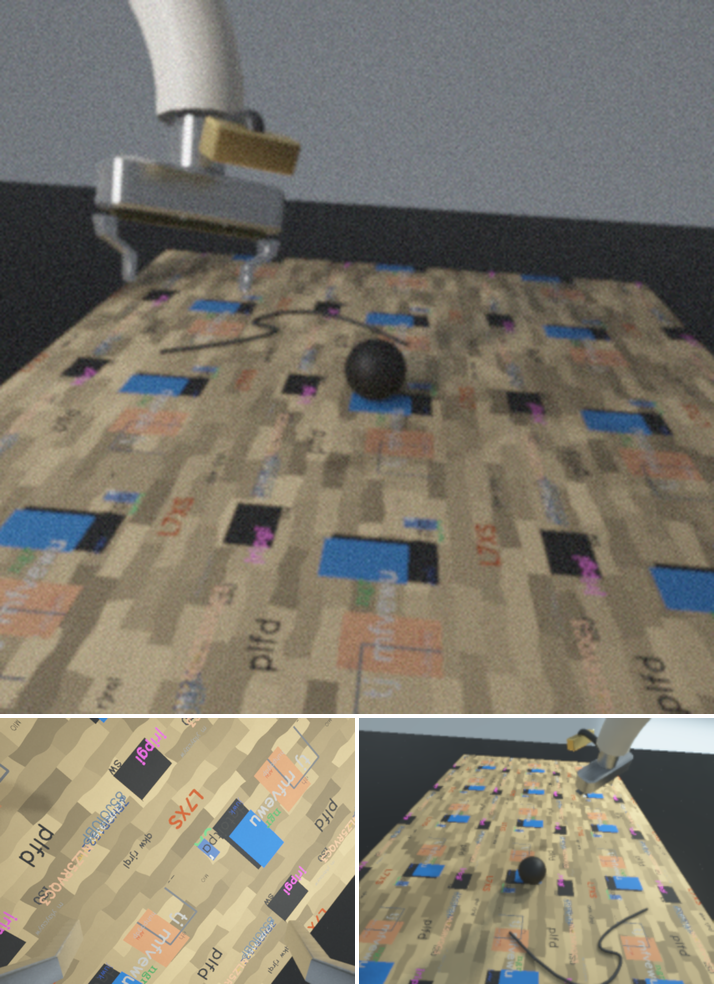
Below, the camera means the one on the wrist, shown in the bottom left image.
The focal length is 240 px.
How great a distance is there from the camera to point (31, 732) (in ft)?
0.719

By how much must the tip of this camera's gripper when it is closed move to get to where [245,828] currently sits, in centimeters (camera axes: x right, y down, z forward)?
(7.8, -6.1, 17.7)

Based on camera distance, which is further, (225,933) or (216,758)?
(225,933)

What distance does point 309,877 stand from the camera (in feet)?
1.022

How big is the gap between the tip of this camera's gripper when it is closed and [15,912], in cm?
21.3

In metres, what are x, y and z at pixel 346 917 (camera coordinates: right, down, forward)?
(0.943, 0.374, 1.336)

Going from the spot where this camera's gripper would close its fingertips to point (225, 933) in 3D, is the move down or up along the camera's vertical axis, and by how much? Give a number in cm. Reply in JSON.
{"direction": "down", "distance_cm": 6.7}

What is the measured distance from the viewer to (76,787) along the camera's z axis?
0.768ft

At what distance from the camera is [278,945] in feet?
1.036

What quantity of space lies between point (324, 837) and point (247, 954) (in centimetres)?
18.0

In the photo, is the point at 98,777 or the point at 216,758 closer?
the point at 98,777

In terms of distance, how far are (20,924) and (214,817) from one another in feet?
0.759

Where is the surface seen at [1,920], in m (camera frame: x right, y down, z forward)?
(-0.174, 0.069, 0.236)

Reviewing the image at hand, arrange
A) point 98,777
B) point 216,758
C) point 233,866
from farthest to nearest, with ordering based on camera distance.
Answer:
point 233,866
point 216,758
point 98,777

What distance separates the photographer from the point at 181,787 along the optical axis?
0.257m

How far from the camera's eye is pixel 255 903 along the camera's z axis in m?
0.298

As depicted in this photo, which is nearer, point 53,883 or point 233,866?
point 53,883

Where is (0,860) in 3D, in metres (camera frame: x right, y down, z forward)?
(-0.169, 0.009, 0.228)

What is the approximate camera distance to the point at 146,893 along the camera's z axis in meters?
0.265

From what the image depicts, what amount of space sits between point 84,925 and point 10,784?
0.155 m

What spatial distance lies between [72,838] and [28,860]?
0.047m

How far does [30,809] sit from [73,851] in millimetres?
55

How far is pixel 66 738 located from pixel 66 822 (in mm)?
80

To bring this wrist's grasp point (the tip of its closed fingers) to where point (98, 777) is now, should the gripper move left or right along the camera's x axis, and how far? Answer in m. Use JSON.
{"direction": "left", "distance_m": 0.080}

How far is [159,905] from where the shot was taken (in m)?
0.271

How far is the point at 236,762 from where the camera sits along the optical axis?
26.7 centimetres

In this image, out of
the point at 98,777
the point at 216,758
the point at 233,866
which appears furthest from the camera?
the point at 233,866
